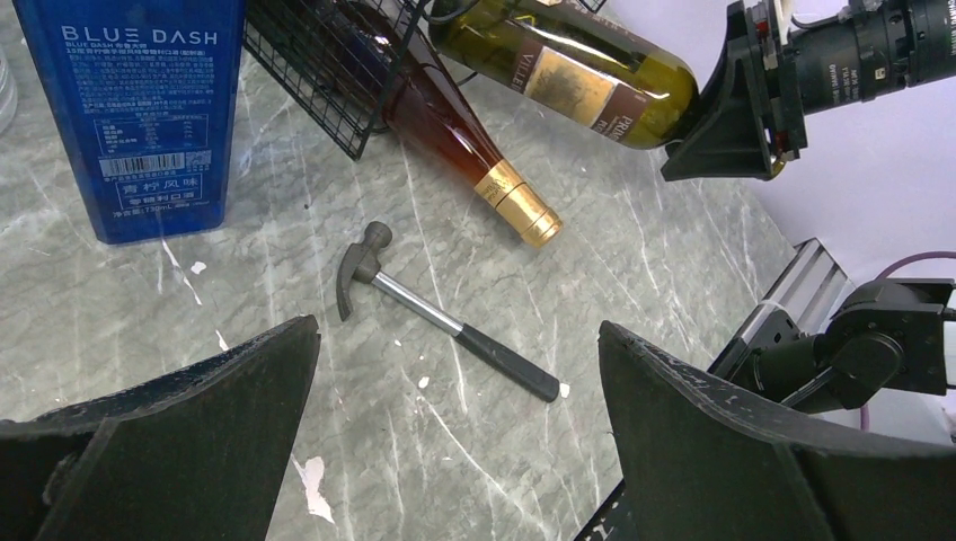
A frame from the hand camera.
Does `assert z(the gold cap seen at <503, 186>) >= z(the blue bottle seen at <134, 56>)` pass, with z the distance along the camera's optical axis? yes
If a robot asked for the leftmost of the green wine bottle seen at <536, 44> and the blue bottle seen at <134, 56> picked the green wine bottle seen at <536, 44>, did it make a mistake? yes
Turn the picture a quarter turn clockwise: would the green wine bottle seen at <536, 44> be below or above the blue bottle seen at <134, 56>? below
